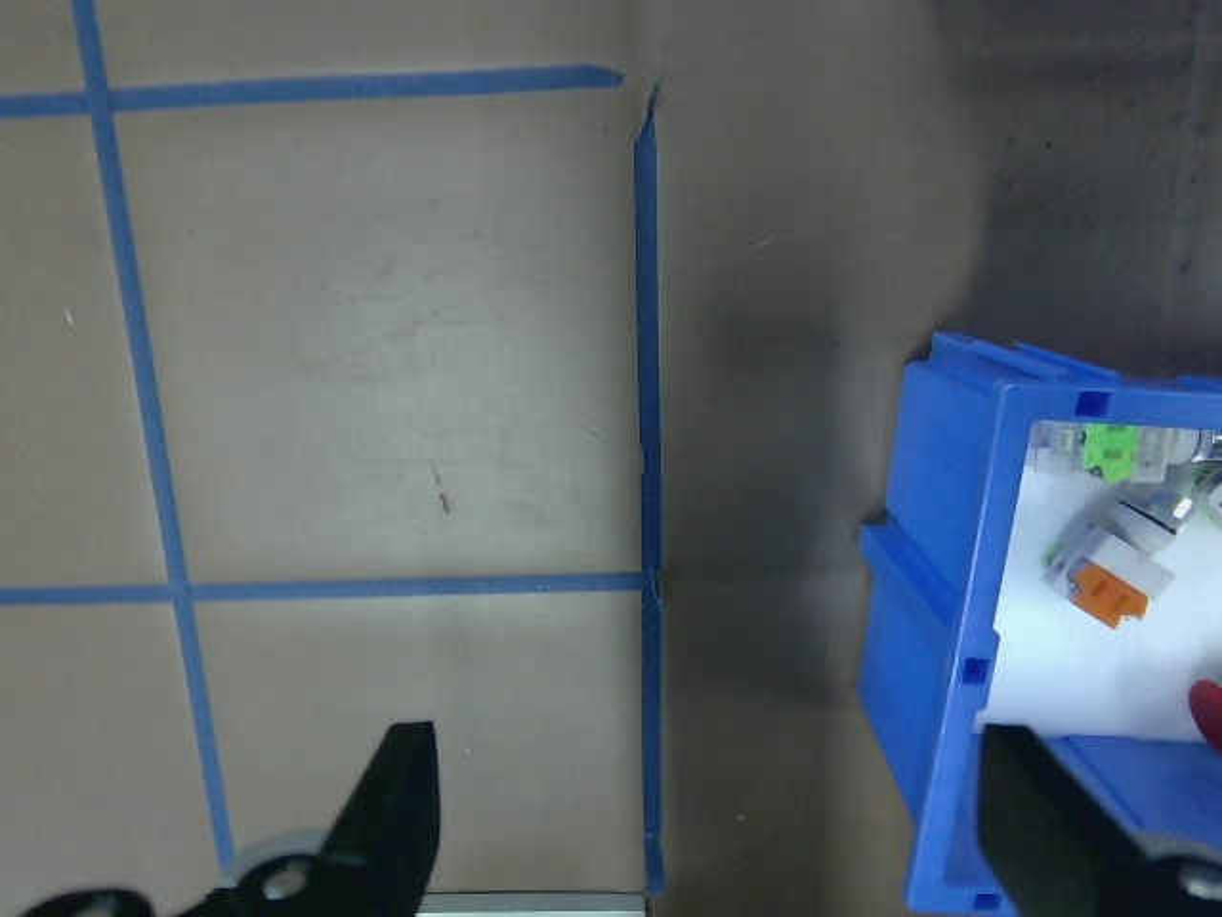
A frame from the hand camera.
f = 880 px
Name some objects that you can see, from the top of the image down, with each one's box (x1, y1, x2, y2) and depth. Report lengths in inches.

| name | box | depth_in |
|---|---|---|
| blue plastic bin | [859, 334, 1222, 913] | 13.9 |
| green and white connector | [1027, 422, 1222, 483] | 14.4 |
| orange and white connector | [1044, 485, 1195, 629] | 14.9 |

